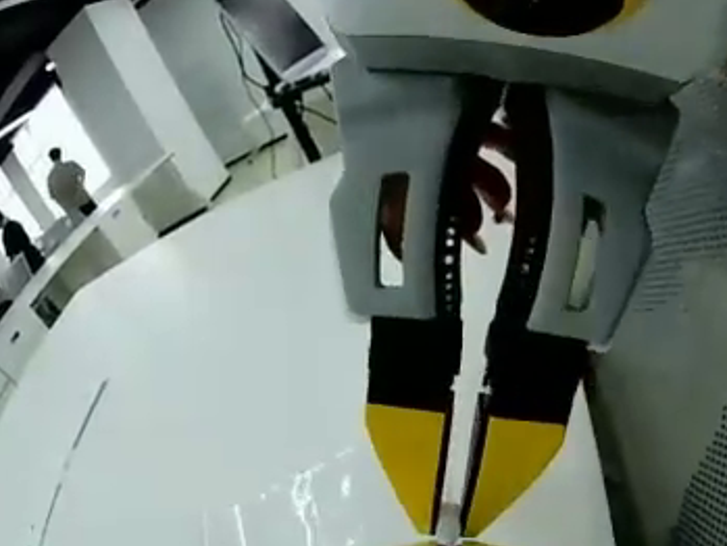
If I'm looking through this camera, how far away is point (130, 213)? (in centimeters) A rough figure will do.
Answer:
Around 295 cm.
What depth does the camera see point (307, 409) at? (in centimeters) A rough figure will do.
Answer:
Around 32 cm.
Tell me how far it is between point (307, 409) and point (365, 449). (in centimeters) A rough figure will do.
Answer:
Around 7 cm.
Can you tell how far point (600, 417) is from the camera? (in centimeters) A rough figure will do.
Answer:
Around 22 cm.
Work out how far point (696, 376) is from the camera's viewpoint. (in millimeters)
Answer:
Around 172 mm.
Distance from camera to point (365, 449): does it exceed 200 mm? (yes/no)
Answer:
Yes.
